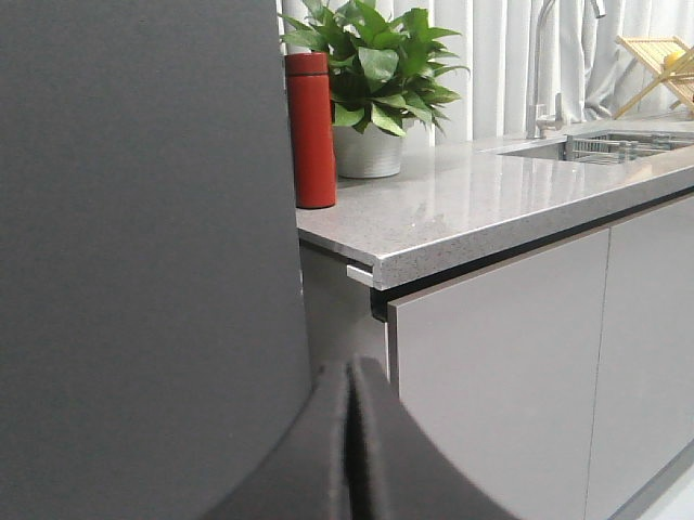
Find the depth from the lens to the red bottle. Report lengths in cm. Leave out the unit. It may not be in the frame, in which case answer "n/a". 87.3
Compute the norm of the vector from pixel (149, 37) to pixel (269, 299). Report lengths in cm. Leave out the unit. 26.9
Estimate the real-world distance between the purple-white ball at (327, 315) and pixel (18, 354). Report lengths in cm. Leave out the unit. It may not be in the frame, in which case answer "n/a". n/a
